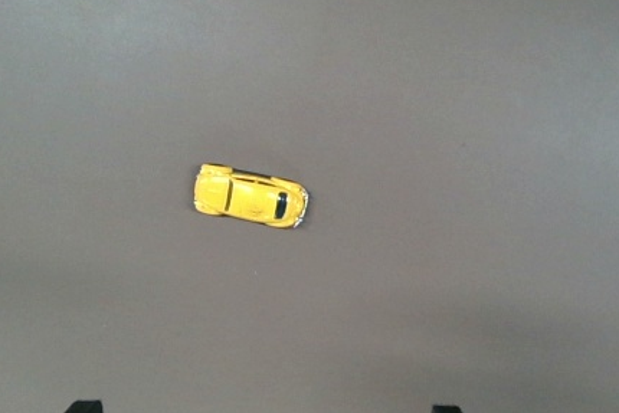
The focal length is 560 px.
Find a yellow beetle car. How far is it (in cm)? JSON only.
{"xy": [268, 200], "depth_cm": 51.7}
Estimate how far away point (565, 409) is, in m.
0.58
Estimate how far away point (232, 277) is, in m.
0.57
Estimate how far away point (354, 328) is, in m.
0.57
